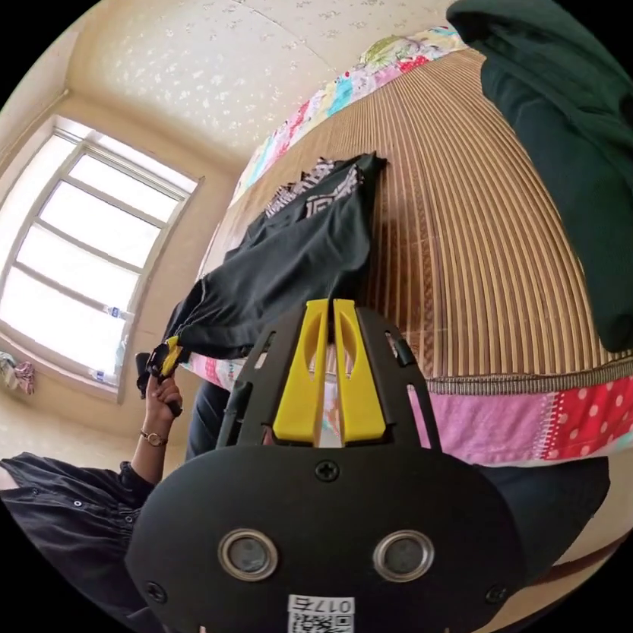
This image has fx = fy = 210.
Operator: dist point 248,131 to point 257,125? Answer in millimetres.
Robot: Around 109 mm, point to point.
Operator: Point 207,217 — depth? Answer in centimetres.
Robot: The camera is 155.9 cm from point 207,217.
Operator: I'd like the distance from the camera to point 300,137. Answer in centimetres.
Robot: I'd estimate 70.2 cm.
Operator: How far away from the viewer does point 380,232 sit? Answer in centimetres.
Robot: Roughly 25.4 cm.
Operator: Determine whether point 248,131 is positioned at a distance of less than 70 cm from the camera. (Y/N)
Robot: N
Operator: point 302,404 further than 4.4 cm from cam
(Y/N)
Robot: Y
